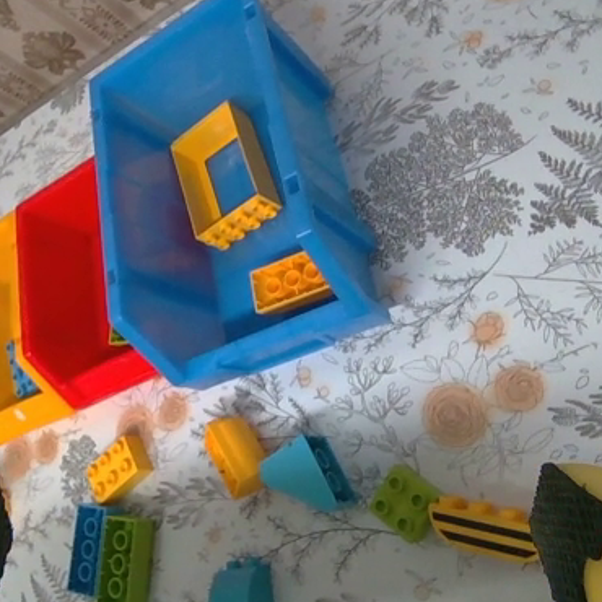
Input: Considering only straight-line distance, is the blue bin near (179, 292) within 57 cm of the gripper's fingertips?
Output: yes
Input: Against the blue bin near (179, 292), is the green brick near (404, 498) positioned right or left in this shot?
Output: right
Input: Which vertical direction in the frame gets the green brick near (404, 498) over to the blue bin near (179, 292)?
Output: up
